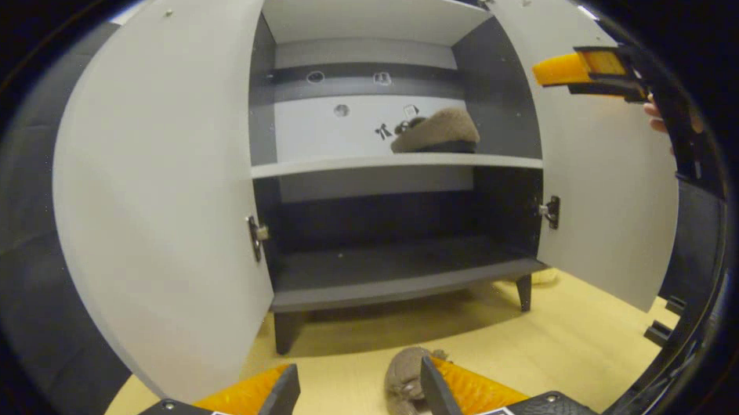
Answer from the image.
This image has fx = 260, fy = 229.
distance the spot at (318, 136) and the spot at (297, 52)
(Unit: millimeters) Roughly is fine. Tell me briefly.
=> About 288mm, straight-line.
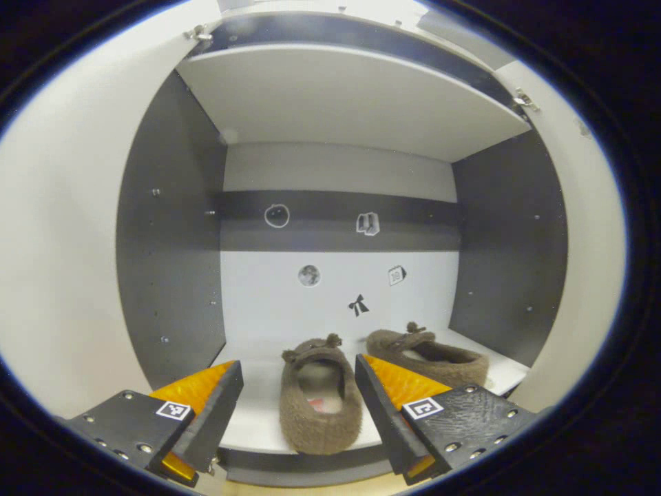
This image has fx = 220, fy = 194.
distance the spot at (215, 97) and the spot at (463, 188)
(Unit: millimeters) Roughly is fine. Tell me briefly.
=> About 518mm, straight-line.
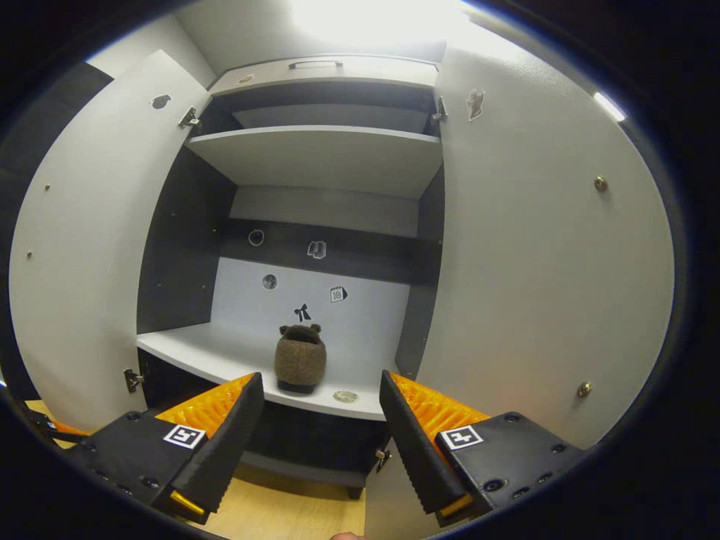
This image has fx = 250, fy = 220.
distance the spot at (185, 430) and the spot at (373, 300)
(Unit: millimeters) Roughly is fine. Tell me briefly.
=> About 507mm, straight-line.
